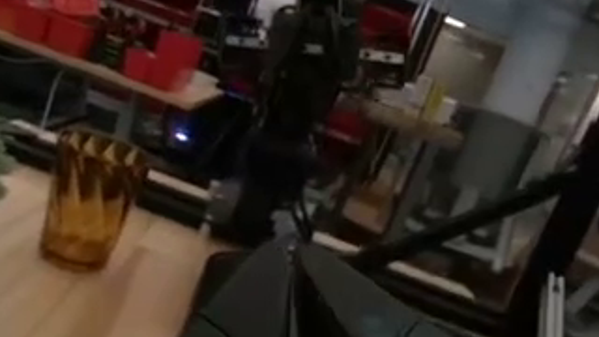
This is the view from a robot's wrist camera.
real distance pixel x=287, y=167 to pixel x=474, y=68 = 4.35 m
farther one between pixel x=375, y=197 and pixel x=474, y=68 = pixel x=474, y=68
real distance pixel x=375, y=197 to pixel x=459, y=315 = 2.31 m
